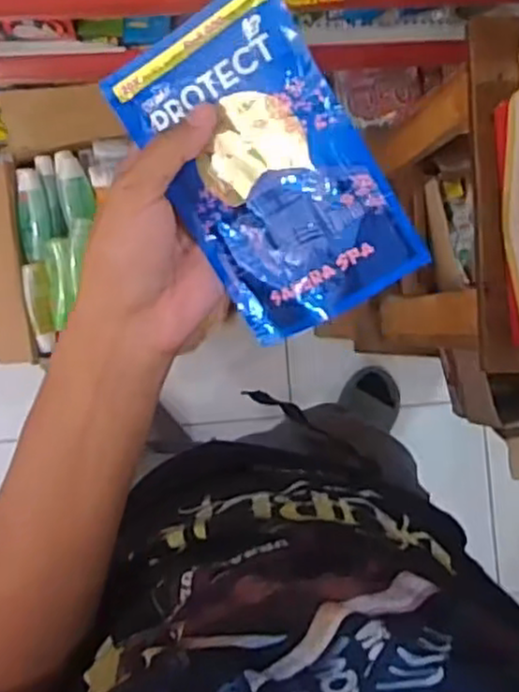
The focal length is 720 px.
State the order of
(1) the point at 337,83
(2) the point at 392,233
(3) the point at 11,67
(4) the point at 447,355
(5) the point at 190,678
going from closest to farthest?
1. (5) the point at 190,678
2. (2) the point at 392,233
3. (3) the point at 11,67
4. (4) the point at 447,355
5. (1) the point at 337,83

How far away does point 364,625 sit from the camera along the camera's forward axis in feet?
1.051

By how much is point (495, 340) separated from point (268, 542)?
382mm

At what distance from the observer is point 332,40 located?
1.000m

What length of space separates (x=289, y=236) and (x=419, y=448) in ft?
4.154

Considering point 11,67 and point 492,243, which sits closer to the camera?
point 492,243

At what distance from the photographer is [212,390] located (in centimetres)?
147.9

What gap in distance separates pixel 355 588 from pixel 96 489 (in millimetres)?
136

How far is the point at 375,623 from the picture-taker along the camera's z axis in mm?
321

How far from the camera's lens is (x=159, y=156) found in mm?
326

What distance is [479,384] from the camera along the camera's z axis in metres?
0.962

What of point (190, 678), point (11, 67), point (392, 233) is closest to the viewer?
point (190, 678)

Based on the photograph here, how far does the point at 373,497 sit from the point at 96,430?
7.69 inches

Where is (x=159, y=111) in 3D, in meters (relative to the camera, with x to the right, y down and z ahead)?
(-0.049, -0.116, 0.347)

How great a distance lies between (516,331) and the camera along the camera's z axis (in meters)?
0.679

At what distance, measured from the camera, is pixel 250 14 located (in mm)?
322

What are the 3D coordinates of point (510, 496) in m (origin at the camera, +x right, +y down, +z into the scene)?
(0.521, 0.311, 1.543)

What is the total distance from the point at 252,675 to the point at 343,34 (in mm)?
890

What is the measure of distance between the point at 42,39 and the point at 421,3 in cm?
51.7

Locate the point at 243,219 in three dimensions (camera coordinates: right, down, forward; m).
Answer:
(-0.008, -0.063, 0.355)

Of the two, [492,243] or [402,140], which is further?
[402,140]

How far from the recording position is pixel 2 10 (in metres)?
0.834

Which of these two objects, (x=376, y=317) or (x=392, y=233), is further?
(x=376, y=317)
